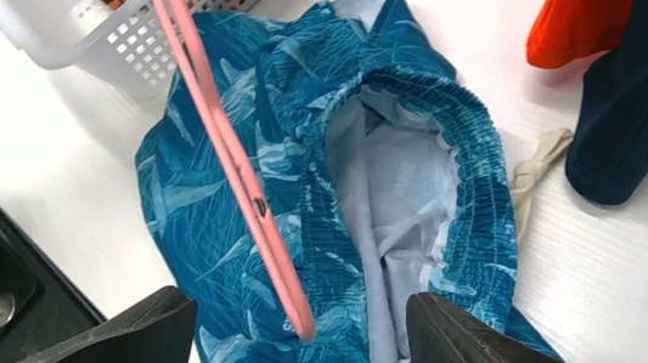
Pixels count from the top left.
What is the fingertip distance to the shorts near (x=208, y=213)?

roughly 234 mm

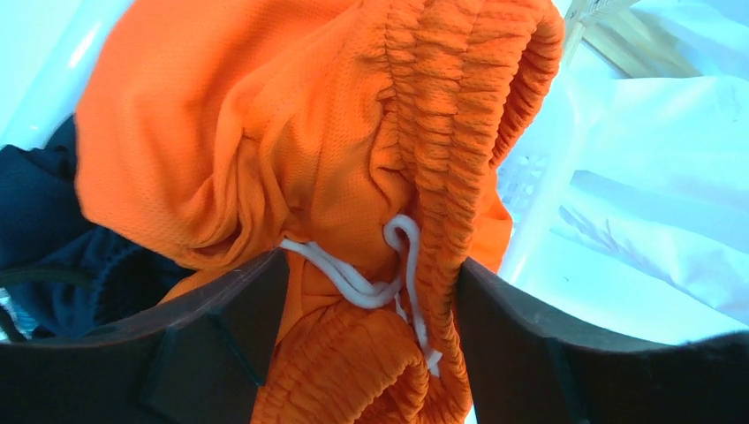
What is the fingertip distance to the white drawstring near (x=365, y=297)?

roughly 16 mm

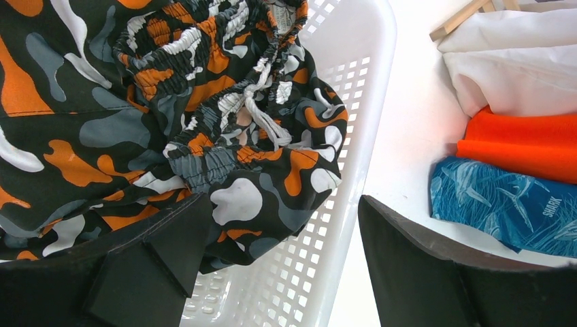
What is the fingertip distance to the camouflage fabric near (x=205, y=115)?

roughly 108 mm

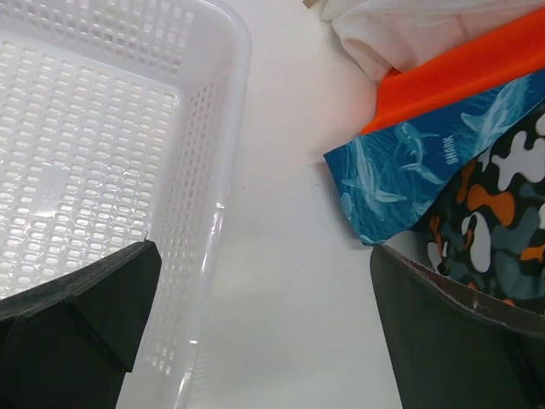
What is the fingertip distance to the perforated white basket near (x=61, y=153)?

roughly 273 mm

